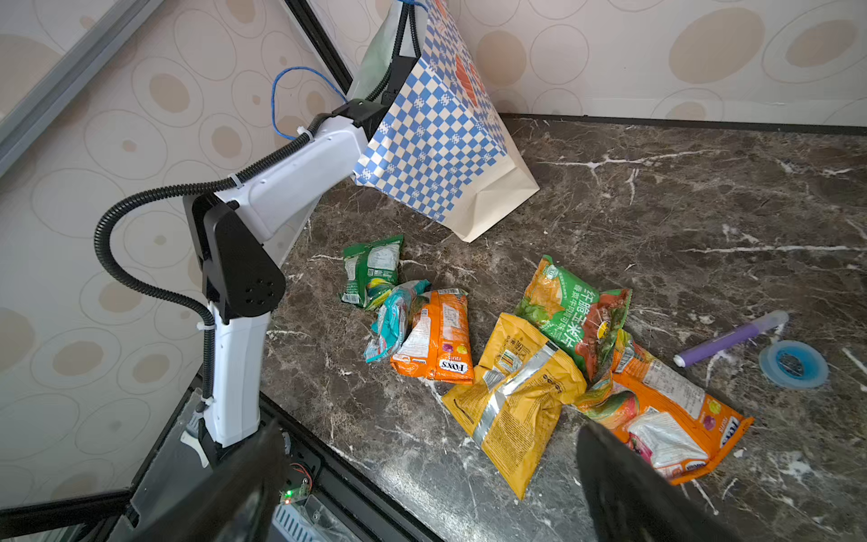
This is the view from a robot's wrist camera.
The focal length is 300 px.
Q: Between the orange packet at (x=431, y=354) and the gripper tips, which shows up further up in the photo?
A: the orange packet at (x=431, y=354)
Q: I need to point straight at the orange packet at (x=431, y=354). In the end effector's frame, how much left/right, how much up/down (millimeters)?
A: 3 millimeters to the left, 229 millimeters down
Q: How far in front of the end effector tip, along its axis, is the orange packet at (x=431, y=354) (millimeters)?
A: 298 millimeters
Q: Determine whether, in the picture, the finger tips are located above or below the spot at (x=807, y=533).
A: above
